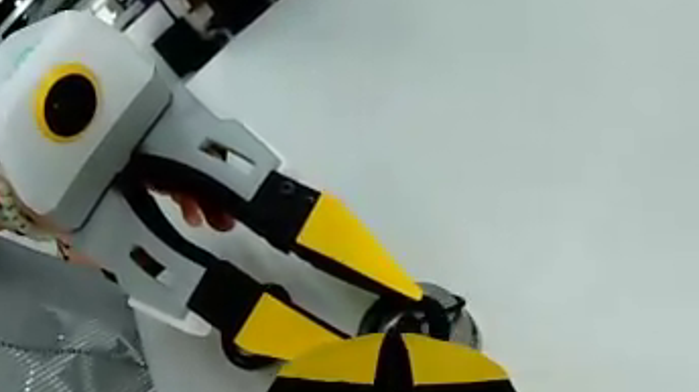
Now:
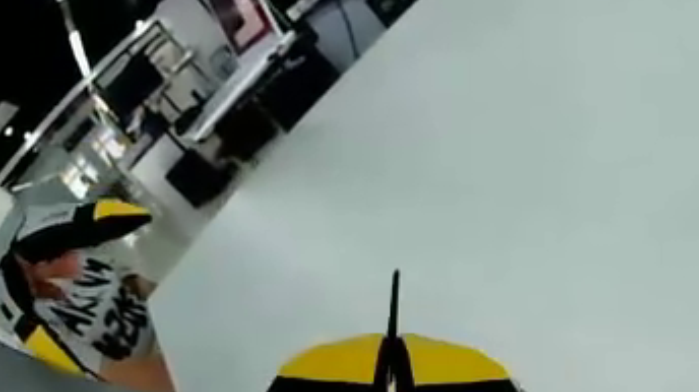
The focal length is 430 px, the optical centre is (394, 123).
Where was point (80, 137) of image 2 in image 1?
[72, 4]
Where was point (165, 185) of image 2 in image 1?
[151, 53]
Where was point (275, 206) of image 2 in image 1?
[252, 74]
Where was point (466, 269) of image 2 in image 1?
[457, 170]
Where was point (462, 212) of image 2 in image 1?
[460, 103]
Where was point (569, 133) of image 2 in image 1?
[597, 38]
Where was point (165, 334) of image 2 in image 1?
hidden
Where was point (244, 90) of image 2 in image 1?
out of view
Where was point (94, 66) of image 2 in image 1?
out of view
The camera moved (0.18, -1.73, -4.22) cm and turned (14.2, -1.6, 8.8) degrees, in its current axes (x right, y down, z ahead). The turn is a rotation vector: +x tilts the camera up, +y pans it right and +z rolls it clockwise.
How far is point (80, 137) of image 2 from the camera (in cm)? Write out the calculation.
Match in image 1: (72, 4)
Lens distortion: too large to triangulate
Depth ≈ 437.6 cm
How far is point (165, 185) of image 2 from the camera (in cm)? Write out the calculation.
Match in image 1: (151, 53)
Lens distortion: too large to triangulate
Depth ≈ 331.1 cm
